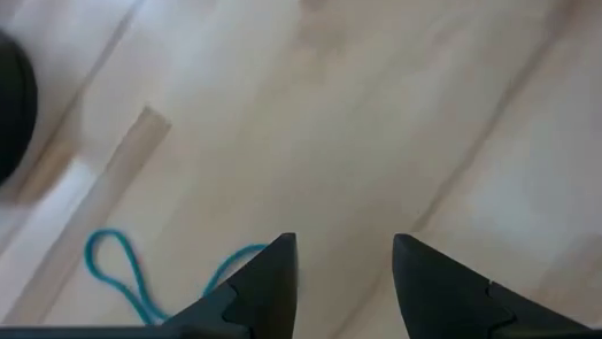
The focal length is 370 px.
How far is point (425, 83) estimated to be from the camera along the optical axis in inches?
7.11

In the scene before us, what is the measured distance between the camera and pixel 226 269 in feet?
0.641

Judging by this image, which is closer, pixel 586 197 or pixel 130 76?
pixel 586 197

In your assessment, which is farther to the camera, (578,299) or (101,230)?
(101,230)

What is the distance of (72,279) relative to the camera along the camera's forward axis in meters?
0.221

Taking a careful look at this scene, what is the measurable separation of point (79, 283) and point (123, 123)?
9.8 cm

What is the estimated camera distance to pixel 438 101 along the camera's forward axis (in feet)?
0.584

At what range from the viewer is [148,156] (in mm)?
217

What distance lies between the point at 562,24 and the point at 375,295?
0.152 meters

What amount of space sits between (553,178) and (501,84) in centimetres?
4.9

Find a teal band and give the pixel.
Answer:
(125,275)

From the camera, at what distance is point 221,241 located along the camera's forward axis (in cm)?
19.8

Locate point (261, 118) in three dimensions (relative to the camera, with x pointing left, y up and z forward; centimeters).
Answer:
(2.1, 2.7, 20.2)

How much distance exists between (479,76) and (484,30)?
2.3 cm

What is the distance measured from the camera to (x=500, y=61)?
0.567ft

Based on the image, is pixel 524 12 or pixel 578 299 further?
pixel 524 12

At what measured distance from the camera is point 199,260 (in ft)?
0.657

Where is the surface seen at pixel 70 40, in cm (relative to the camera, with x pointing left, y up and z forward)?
(14.8, 8.2, 24.5)
